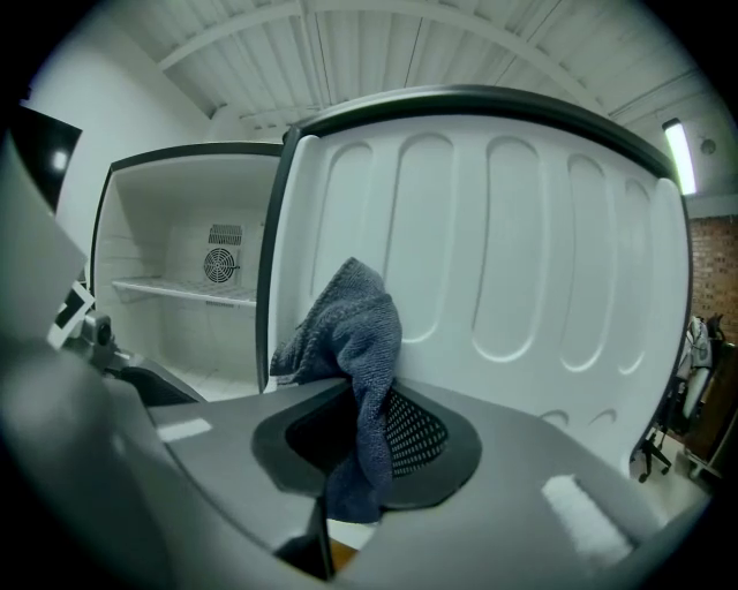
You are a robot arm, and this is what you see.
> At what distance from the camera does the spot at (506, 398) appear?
3.4 in.
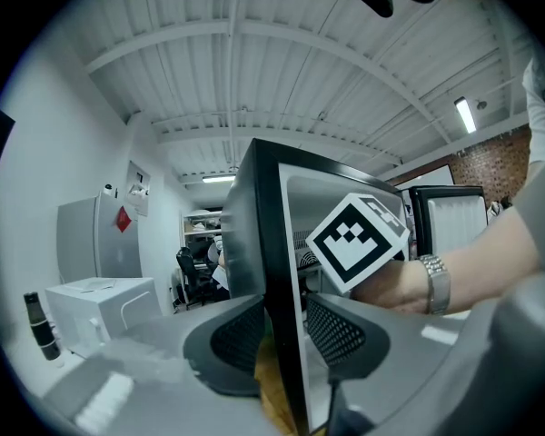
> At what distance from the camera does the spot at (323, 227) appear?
4.9 in.
